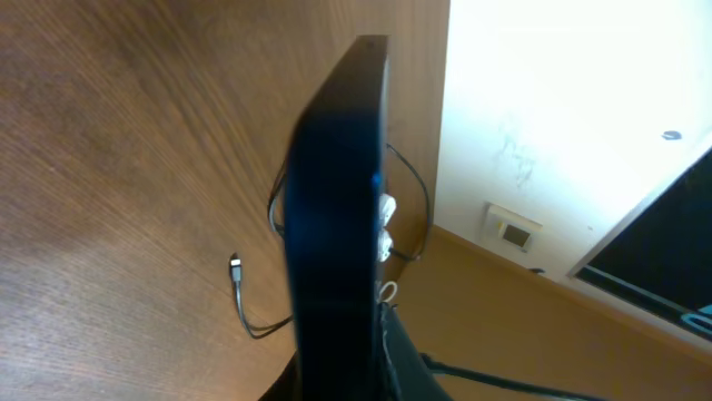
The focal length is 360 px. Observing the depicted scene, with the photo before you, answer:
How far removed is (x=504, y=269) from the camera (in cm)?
97.9

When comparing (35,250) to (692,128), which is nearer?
(35,250)

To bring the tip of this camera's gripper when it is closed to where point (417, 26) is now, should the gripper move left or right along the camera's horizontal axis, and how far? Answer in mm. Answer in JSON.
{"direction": "right", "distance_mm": 80}

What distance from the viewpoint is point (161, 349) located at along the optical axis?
323 mm

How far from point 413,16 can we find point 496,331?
0.76 meters

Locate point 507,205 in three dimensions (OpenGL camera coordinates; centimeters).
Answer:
(33.9, -0.9, -80.7)

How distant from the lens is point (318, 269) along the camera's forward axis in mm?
56

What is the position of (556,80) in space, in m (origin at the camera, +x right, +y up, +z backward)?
(0.287, 0.173, -0.515)

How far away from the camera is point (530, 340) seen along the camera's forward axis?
34.20 inches

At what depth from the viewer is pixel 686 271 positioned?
2.187 feet

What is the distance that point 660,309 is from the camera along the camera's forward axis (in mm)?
817

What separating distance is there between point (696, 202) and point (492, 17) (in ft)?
1.38

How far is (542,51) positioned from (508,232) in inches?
18.88

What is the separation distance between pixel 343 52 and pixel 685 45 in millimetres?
384

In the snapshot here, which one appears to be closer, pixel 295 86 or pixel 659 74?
pixel 295 86

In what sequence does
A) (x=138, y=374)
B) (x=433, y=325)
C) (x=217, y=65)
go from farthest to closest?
(x=433, y=325) → (x=138, y=374) → (x=217, y=65)

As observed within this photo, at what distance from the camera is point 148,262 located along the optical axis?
26.9 centimetres

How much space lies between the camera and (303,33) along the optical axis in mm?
302

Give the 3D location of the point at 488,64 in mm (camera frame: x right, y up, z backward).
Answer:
(205, 213, -558)

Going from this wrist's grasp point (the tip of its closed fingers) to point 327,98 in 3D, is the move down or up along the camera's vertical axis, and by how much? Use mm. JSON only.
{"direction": "up", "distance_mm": 52}

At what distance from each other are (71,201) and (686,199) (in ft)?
2.47

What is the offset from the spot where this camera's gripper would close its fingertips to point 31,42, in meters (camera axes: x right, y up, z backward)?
(-0.147, 0.106, -0.068)

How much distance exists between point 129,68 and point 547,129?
59.1 cm

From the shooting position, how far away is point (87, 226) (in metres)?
0.22

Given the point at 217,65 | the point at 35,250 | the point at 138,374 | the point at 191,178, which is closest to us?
the point at 35,250

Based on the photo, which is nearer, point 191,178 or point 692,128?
point 191,178

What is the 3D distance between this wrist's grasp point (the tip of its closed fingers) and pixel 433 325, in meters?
0.90
